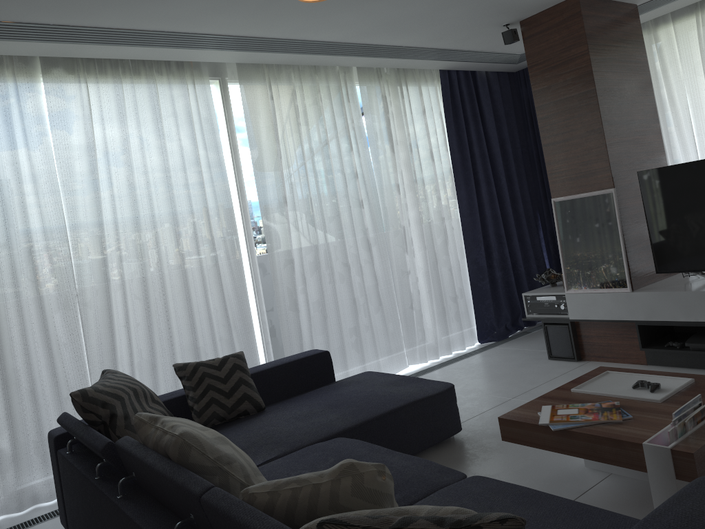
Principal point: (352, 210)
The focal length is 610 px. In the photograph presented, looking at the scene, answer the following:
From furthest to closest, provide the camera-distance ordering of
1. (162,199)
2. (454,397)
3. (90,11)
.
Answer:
(162,199), (454,397), (90,11)

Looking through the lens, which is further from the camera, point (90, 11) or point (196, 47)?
point (196, 47)

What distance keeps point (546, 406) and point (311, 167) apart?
2.69 metres

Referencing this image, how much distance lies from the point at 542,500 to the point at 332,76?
3.72 metres

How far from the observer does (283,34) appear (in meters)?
3.94

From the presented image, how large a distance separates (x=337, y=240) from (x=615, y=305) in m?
2.05

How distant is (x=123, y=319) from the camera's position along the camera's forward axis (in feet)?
12.4

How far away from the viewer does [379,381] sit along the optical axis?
3.61m

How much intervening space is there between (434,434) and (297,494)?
1.84 meters

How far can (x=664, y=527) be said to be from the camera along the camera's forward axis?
4.13 ft

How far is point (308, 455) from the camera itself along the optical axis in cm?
259

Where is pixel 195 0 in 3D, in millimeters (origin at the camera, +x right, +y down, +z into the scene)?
(-822, -1100, 3190)

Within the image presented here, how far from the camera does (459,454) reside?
312cm

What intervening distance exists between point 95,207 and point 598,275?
336cm

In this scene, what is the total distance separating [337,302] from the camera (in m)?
4.67

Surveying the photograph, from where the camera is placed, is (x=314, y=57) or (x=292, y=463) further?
(x=314, y=57)

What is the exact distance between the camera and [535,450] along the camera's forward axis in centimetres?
300

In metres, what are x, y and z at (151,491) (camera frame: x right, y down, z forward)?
(-0.68, 0.95, 2.05)

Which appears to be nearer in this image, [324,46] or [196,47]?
[196,47]

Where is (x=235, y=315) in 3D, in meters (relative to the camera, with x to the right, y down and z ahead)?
(-0.82, 0.74, 4.25)

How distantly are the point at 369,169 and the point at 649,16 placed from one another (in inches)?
104

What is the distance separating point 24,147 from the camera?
141 inches

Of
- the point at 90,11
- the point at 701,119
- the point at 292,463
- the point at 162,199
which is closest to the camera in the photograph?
the point at 292,463
